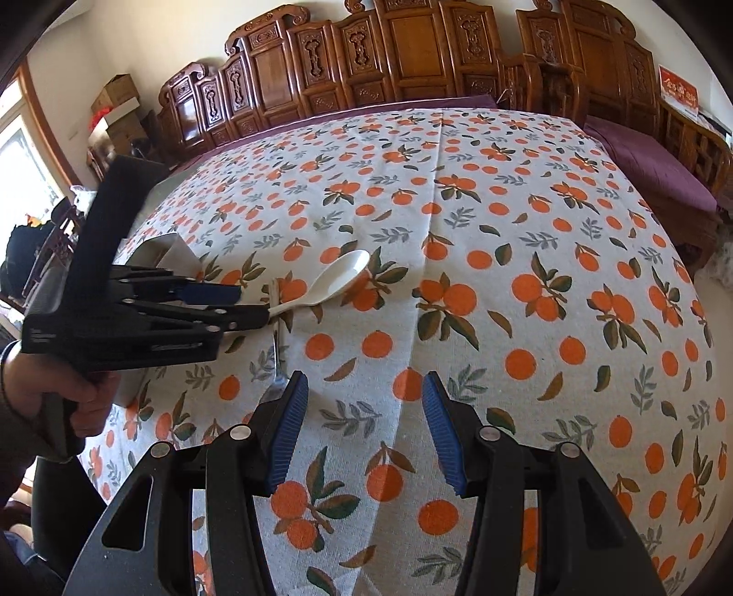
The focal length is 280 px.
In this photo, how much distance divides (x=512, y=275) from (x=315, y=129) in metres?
0.563

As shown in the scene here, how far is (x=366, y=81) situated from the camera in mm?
932

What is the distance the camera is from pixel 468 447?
0.074 m

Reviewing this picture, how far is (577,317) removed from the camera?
161 mm

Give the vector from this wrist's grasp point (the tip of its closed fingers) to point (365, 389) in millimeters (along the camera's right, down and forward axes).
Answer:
(0, 14, 43)

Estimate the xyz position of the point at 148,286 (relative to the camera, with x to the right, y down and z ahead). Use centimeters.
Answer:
(-16.2, -1.7, 16.5)

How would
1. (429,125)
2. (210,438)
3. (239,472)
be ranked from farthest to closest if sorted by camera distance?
1. (429,125)
2. (210,438)
3. (239,472)

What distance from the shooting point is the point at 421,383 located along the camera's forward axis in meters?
0.166

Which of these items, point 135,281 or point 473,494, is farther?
point 135,281

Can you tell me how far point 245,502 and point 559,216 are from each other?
0.313m

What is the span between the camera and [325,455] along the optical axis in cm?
15.2

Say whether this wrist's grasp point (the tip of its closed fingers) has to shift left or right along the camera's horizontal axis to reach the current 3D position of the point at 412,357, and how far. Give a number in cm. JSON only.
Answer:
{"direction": "right", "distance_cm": 3.0}

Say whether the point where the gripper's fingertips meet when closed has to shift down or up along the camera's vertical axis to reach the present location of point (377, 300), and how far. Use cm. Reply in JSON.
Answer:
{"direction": "up", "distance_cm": 4.3}

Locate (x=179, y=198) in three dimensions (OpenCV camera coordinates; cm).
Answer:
(-44.8, -26.9, 53.8)

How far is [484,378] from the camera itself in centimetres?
15.8

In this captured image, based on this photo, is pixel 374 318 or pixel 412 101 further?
pixel 412 101

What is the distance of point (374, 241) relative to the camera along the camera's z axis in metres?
0.253

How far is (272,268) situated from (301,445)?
0.172m

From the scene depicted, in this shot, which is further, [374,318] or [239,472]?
[374,318]

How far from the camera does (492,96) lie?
81.5cm

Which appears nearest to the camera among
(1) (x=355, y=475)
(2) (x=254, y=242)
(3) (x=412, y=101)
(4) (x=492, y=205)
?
(1) (x=355, y=475)

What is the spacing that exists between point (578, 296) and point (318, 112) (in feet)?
4.451

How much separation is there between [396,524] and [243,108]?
67.74 inches

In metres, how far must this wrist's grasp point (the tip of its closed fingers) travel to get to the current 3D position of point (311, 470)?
0.071

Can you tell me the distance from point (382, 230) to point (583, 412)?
225 mm

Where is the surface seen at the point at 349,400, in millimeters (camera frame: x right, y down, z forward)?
(-10, 57, 170)

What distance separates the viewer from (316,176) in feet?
1.219
